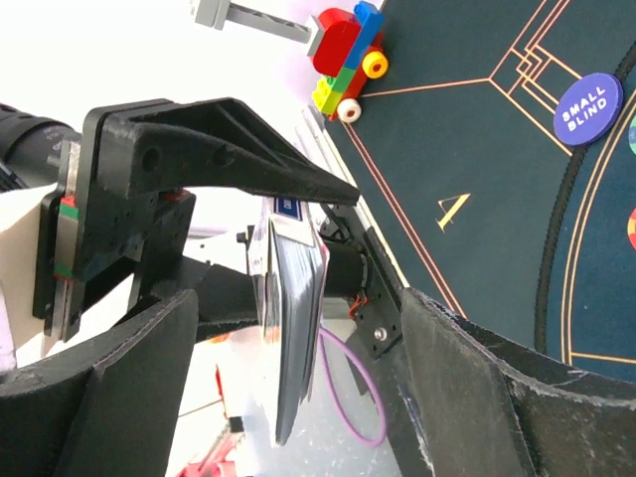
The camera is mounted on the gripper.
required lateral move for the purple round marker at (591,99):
right
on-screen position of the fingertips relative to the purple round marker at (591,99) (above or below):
below
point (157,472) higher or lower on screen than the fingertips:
lower
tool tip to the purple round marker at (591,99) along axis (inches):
7.1
